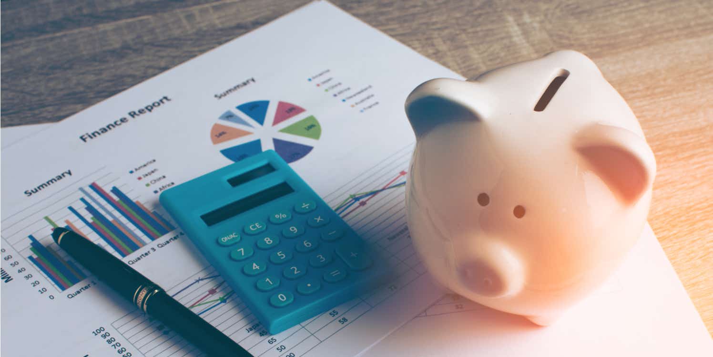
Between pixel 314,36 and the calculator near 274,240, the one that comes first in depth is the calculator near 274,240.
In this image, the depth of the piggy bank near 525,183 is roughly 401 mm.
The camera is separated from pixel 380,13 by 687 mm.
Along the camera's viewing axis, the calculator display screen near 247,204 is 517 mm out.
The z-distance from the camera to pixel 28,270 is 502 mm.
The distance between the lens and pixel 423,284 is 485 mm.
